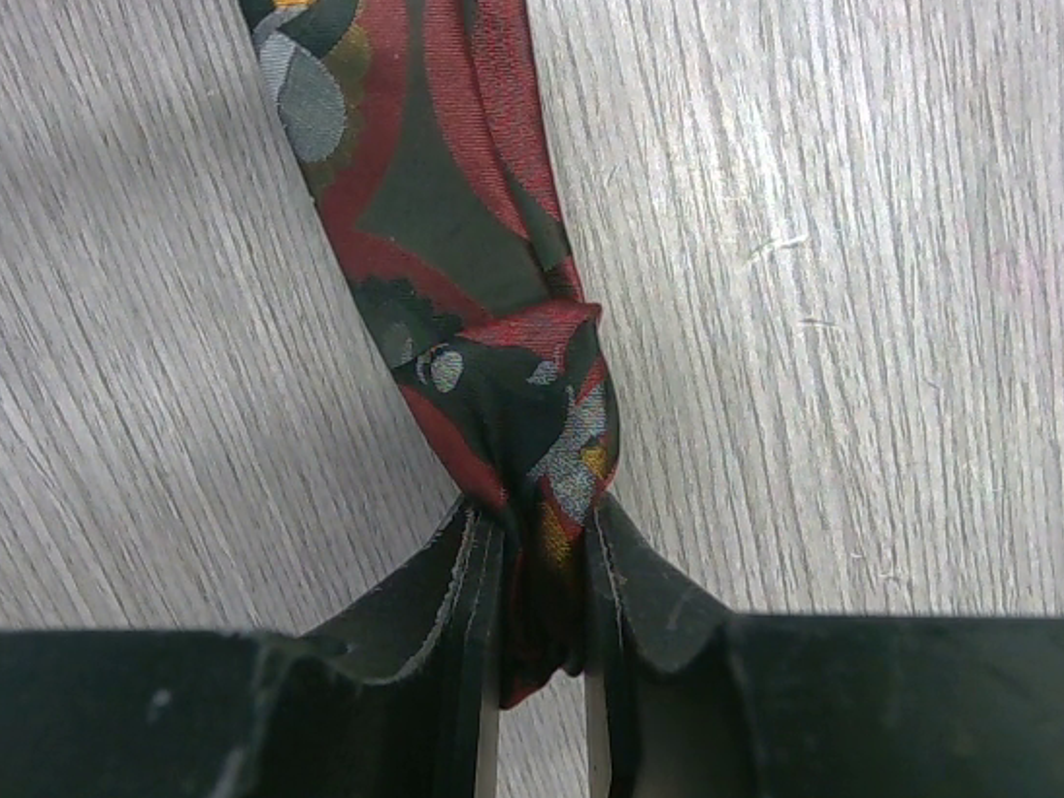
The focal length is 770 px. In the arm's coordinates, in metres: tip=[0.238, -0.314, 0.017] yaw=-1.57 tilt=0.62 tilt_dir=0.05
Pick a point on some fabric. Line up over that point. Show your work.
Fabric: pixel (391, 43)
Going straight down, the gripper lands at: (542, 505)
Offset right in the picture ≈ -0.023 m
Offset up in the picture ≈ 0.081 m
Picture right, in the arm's axes = (cos(yaw), sin(yaw)) = (cos(-1.57), sin(-1.57)) = (0.001, -1.000)
Picture up, in the arm's axes = (-sin(yaw), cos(yaw)) = (1.000, 0.001)
Move = offset right × picture right + offset up × picture up = -0.023 × (0.001, -1.000) + 0.081 × (1.000, 0.001) = (0.081, 0.023) m
Target = tip + move = (0.238, -0.314) + (0.081, 0.023) = (0.319, -0.291) m
Distance to move = √(0.081² + 0.023²) = 0.084 m
Lined up before moving (within 0.02 m)? 0.084 ≥ 0.02, so no
